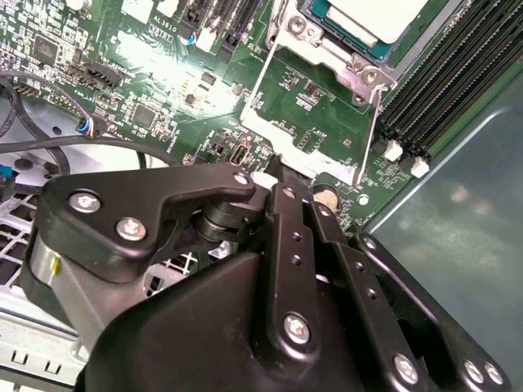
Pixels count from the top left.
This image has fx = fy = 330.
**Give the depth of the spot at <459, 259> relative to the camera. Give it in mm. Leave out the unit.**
225

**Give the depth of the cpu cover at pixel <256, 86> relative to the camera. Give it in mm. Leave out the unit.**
174

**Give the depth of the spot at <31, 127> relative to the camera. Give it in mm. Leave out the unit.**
188

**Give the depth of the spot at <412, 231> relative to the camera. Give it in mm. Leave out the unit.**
209

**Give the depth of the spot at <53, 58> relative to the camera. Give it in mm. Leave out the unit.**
173

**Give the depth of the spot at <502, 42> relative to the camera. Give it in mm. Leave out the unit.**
160

